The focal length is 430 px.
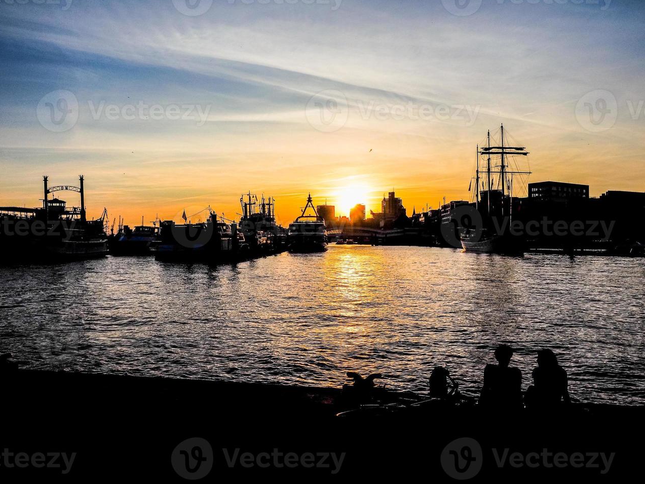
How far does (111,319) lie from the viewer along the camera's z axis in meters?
29.2

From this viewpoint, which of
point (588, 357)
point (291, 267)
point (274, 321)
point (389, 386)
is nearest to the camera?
point (389, 386)

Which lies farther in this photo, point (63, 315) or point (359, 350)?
point (63, 315)

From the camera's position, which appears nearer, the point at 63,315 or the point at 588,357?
the point at 588,357

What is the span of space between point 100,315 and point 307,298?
16839 mm

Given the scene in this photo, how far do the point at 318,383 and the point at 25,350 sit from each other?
1545 cm

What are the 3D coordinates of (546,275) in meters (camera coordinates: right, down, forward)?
(30.61, 4.58, 58.49)

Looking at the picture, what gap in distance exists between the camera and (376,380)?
16109 mm

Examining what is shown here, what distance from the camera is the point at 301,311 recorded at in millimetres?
32045

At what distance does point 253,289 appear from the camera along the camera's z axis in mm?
45891

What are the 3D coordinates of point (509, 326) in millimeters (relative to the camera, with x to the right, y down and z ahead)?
(11583, 5235, 26422)

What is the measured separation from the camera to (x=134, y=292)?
4333cm

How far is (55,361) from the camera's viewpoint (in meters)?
19.2

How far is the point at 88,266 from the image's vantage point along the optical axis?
78656 millimetres

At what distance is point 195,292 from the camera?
44.0 m

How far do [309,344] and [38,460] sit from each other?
15356 millimetres

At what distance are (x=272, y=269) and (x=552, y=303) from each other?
46.1 metres

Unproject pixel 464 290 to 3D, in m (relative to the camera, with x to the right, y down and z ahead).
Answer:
(14.57, 5.01, 43.91)

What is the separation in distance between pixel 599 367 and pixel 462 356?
18.0ft

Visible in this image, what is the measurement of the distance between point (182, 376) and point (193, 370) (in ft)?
2.74

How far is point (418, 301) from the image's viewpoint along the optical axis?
3700 centimetres

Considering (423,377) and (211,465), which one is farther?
(423,377)

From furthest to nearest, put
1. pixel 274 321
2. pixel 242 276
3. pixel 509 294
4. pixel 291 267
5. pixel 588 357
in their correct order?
pixel 291 267, pixel 242 276, pixel 509 294, pixel 274 321, pixel 588 357
